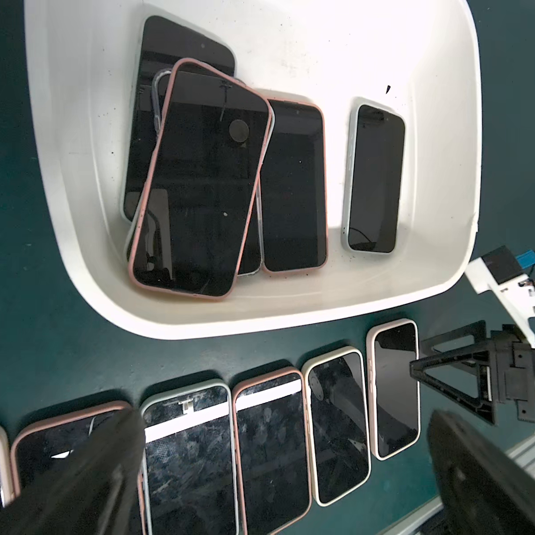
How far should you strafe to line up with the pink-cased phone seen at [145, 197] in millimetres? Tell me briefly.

Around 93 millimeters left.

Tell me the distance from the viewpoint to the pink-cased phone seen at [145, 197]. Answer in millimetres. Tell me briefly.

It's roughly 195 millimeters from the lens.

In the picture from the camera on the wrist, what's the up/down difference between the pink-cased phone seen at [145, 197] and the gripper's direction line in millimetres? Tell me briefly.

Go 34 millimeters up.

